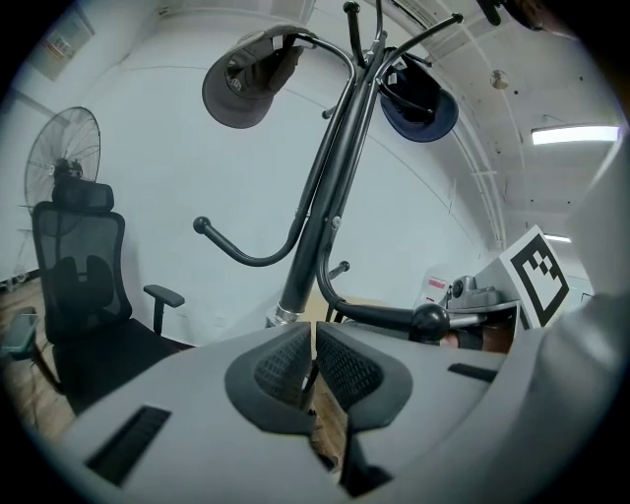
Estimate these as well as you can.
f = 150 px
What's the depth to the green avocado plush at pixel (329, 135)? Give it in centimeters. I'd need a view that shows the green avocado plush, and this one doesn't.
What's the camera depth reading for the coat rack at pixel (330, 196)? Give it in centimeters. 15.4cm
